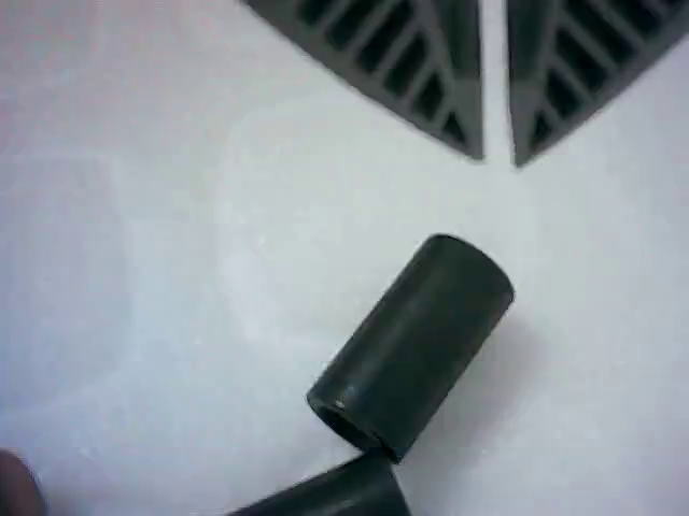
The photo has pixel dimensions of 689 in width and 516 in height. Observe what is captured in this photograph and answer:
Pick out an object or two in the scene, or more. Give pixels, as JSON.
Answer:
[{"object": "black sleeve", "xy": [415, 339]}, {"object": "white sheet", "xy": [130, 270]}]

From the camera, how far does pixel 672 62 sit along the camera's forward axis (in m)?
0.158
